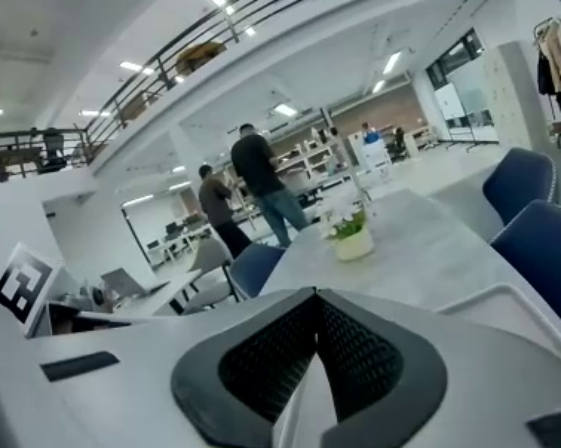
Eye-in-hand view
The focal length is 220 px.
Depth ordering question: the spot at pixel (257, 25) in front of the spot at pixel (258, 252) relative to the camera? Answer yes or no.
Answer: no
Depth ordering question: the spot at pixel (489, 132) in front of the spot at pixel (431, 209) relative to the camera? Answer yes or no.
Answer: no
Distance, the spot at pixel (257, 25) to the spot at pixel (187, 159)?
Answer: 2.15m
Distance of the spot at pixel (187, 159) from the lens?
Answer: 3.18m
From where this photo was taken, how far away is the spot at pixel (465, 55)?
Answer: 2.85m
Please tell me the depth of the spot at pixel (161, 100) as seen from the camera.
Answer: 2.85m
